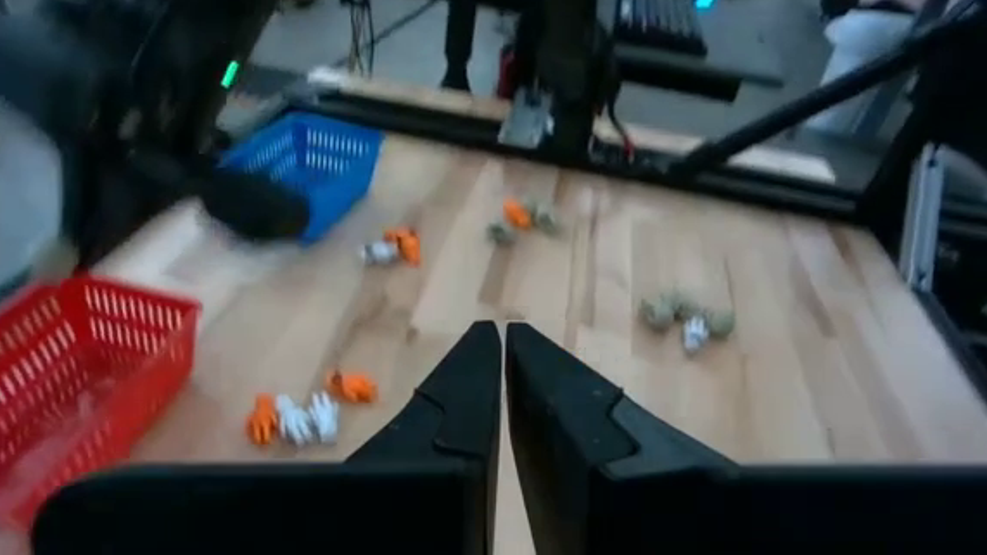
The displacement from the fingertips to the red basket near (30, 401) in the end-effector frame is 28.2 cm to the left, 15.8 cm down and 20.3 cm forward.
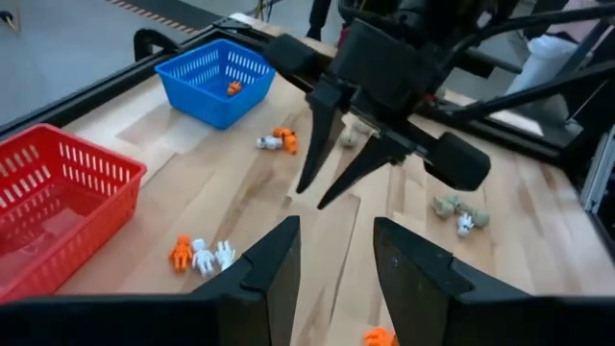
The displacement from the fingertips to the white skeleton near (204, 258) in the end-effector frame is 10.6 cm to the left, 10.9 cm down and 14.0 cm forward.
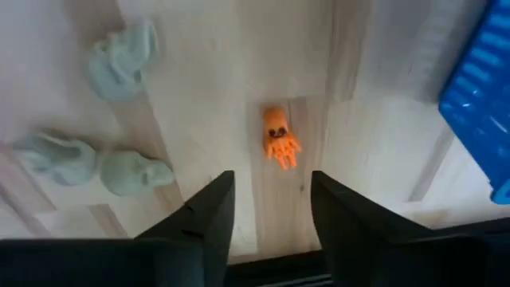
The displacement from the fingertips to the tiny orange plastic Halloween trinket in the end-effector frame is 0.4 cm to the right, 0.7 cm up and 2.8 cm forward.
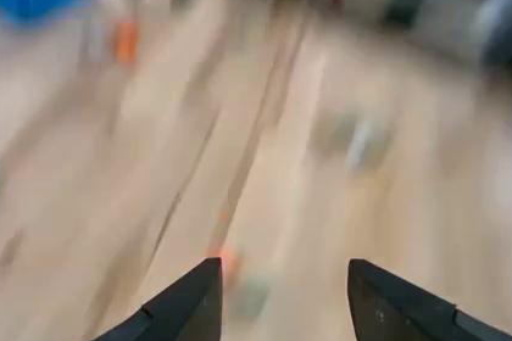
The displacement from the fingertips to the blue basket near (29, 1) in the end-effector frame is 21.5 cm to the left, 11.0 cm up and 30.6 cm forward.
